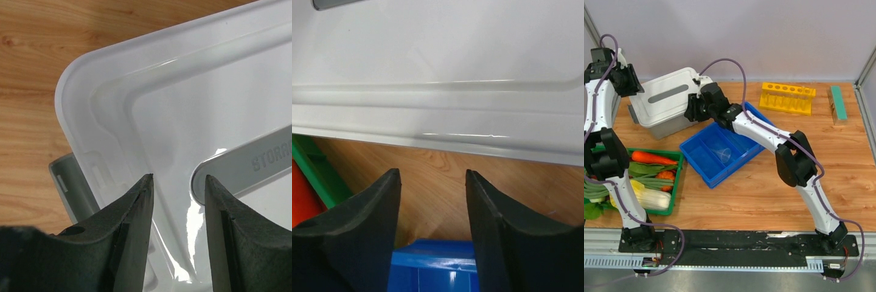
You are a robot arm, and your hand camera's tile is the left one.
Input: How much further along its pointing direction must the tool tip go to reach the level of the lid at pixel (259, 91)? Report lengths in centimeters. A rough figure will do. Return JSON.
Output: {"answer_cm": 7}
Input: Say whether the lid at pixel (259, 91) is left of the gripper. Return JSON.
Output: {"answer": false}
